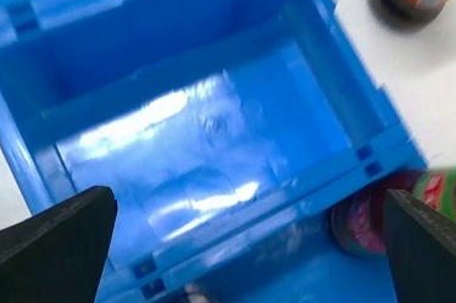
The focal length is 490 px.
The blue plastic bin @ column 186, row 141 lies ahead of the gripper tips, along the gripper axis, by 154 millimeters.
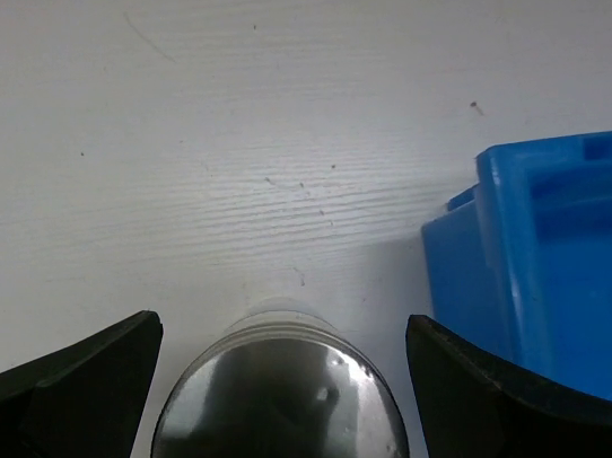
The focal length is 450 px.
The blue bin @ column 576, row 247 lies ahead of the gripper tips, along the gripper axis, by 91 millimeters.
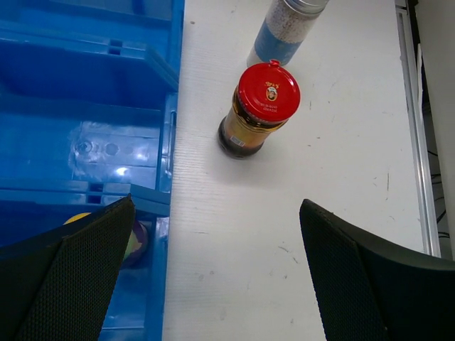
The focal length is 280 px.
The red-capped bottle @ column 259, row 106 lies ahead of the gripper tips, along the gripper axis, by 144 millimeters.
